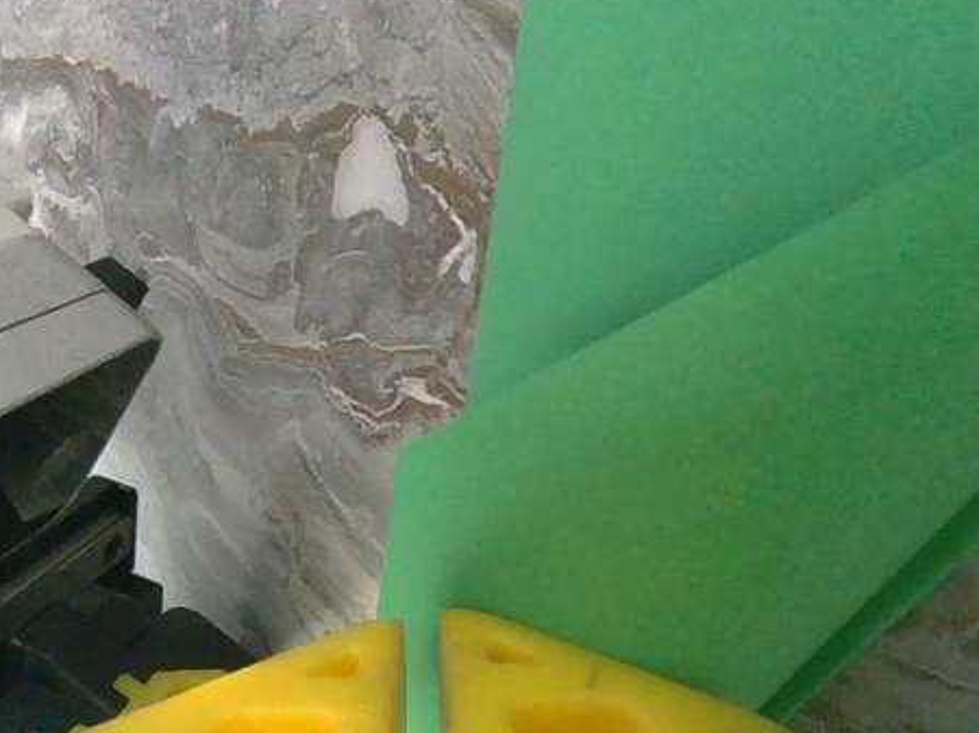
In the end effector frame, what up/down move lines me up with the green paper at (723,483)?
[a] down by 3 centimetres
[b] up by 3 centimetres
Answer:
[b]
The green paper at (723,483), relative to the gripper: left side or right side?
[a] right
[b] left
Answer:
[a]
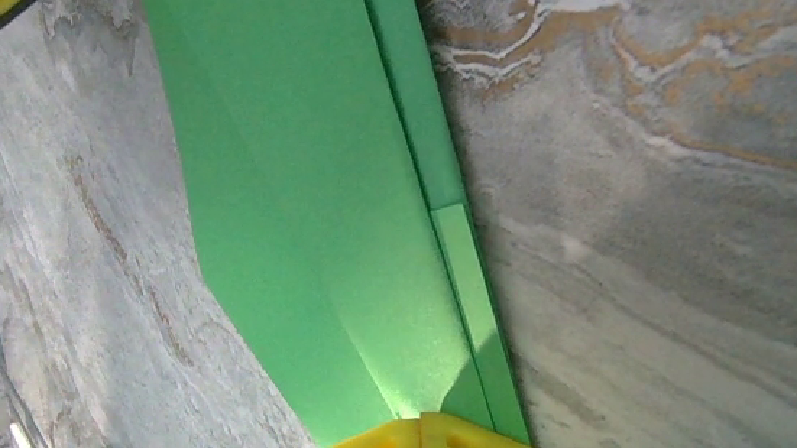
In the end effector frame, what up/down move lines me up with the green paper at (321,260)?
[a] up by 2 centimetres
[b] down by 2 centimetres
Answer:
[a]
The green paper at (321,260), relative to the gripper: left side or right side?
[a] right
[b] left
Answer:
[b]
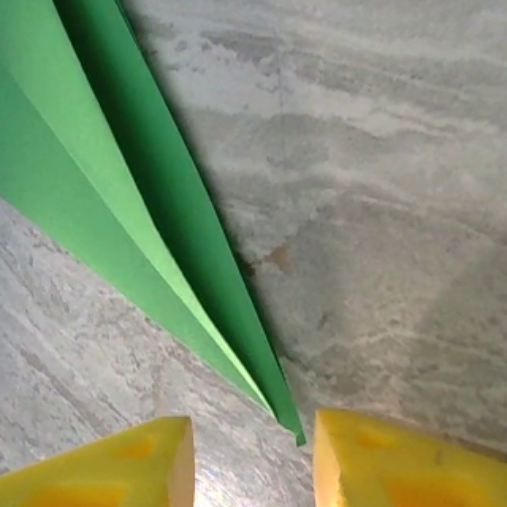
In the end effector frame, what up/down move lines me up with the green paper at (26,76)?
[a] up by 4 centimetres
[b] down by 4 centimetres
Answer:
[a]
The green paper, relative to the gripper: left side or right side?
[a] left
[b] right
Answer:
[a]
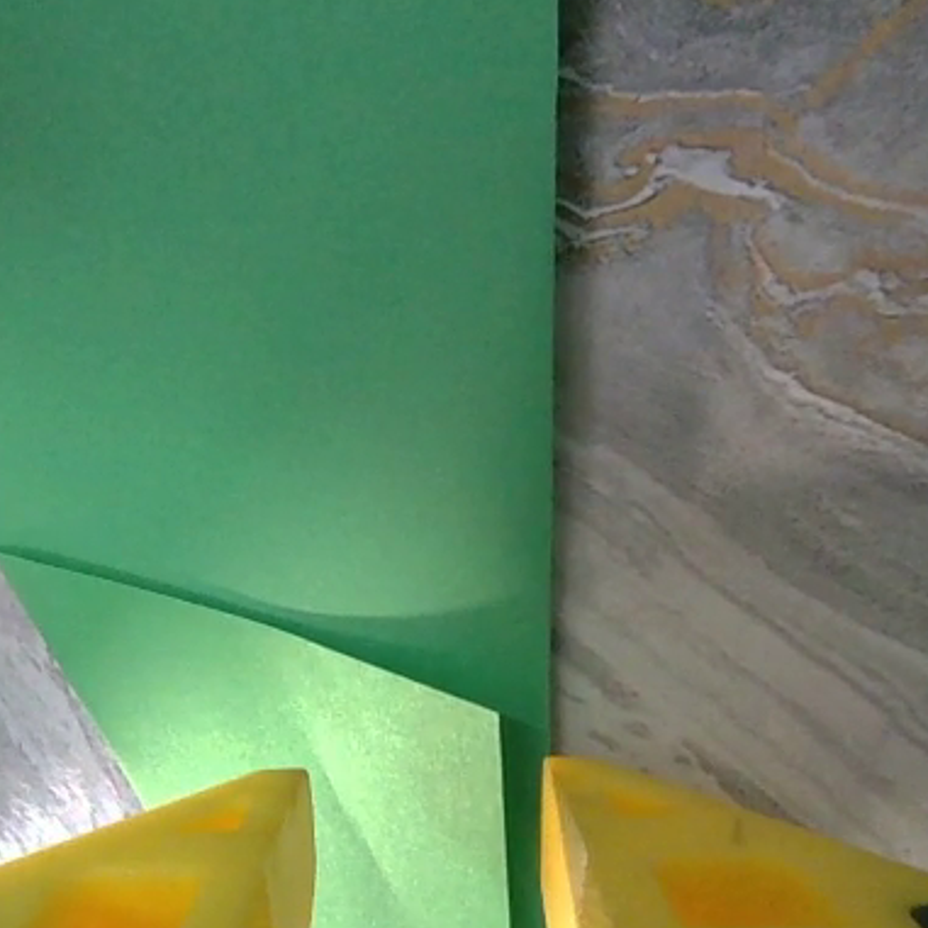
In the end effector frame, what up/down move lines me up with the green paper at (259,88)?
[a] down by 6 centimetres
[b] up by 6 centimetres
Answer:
[b]
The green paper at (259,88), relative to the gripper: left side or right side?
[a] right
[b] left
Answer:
[b]
